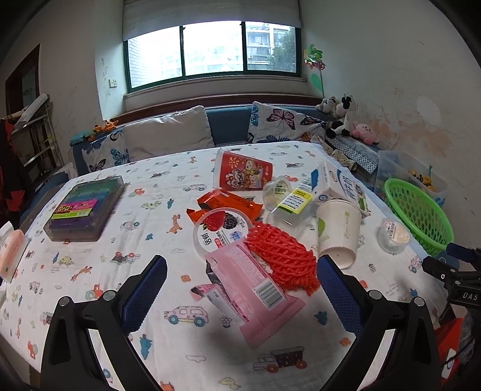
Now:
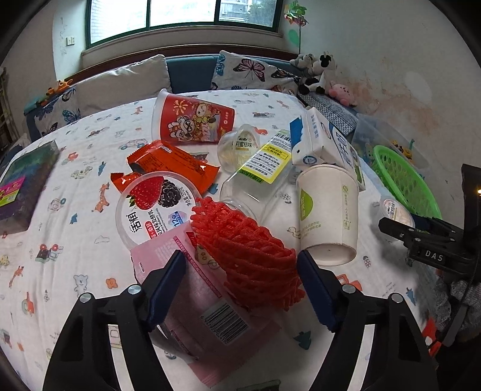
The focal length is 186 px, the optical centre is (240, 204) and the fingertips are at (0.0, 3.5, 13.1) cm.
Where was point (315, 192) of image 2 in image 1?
[327, 218]
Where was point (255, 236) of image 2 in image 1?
[287, 241]
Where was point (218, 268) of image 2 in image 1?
[264, 264]
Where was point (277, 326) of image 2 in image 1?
[302, 302]
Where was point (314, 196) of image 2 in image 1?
[326, 220]
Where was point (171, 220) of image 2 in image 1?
[232, 237]
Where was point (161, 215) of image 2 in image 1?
[225, 234]
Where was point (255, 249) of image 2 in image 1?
[287, 247]
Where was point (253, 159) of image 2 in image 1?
[287, 199]
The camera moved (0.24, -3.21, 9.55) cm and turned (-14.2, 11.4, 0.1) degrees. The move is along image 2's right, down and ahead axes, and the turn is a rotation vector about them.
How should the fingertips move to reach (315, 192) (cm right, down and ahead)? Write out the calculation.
In image 1: (327, 218)
Lens distortion: too large to triangulate
Depth by eye: about 16.3 cm
Right of the camera: about 7.1 cm
Down from the camera: about -1.1 cm
From the fingertips = (right, down, depth) - fingertips = (7.1, -1.1, 16.3) - (0.0, 3.5, 13.1) = (7.1, -4.6, 3.2) cm
Would the fingertips close on that exact spot? no
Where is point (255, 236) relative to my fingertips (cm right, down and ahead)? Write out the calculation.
In image 1: (287, 241)
Lens distortion: small
Corrected for the turn = (287, 241) rotated by (14.2, -11.4, -0.1) degrees = (248, 194)
Shift in y = 194 - 236 = -42 px
Pixels from centre = 194 - 204 = -10 px
Depth = (focal length * move down - pixels from centre * move ahead) / shift = (186 * (-3.21) - (-10) * 9.55) / (-42) = (-597.06 - (-95.5)) / (-42) = -501.56 / (-42) = 11.9 cm
Right of the camera = (x - centre x) * depth / focal length = (255 - 240) * 11.9 / 186 = 1.0 cm
Down from the camera = (y - centre y) * depth / focal length = (236 - 204) * 11.9 / 186 = 2.0 cm
From the fingertips = (right, down, depth) - fingertips = (1.0, 2.0, 11.9) - (0.0, 3.5, 13.1) = (1.0, -1.5, -1.2) cm
Would the fingertips close on that exact spot? maybe
